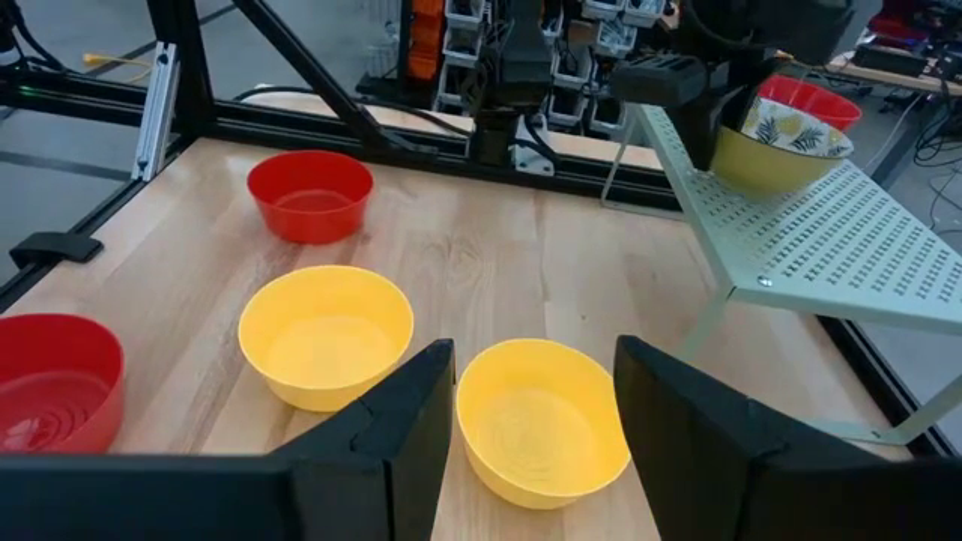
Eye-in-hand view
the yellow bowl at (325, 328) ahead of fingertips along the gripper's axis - 25.6 cm
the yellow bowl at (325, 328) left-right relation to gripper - left
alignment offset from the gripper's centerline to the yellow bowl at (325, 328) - left: 13.8 cm and down: 12.4 cm
